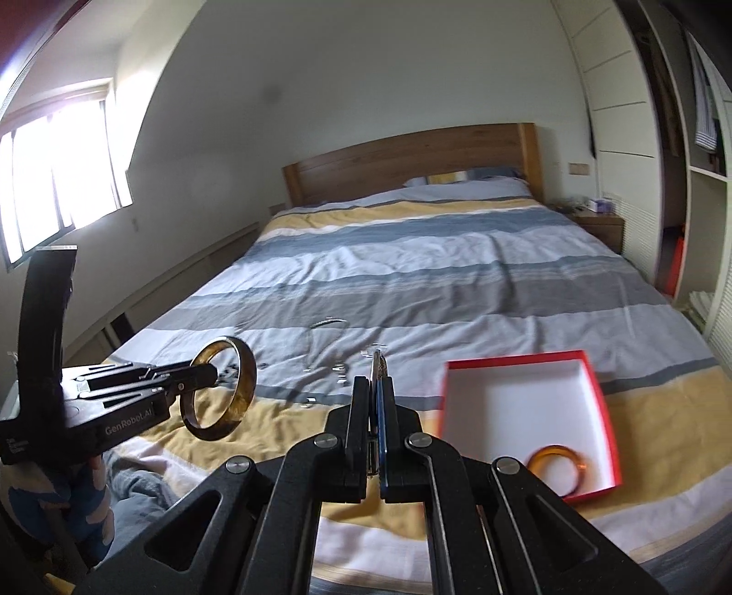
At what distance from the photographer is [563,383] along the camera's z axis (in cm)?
32.2

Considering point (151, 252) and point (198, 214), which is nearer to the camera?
point (151, 252)

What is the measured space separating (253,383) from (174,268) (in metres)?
1.886

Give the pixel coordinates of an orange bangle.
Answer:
[556,462]

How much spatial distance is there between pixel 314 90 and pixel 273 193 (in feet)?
3.081

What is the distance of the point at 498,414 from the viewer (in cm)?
32.4

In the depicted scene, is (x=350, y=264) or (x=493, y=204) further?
(x=493, y=204)

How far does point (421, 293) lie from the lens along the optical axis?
643mm

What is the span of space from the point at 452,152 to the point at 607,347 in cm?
168.1

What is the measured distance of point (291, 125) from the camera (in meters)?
1.792

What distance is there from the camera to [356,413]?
94 mm

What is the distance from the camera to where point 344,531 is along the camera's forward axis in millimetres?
230

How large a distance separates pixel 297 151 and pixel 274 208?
0.546 metres

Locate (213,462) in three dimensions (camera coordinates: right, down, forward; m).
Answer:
(-0.232, 0.220, 0.323)

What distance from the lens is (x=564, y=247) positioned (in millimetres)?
686

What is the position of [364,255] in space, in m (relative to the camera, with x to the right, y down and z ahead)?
(-0.027, -0.199, 0.989)

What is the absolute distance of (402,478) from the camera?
0.066 metres
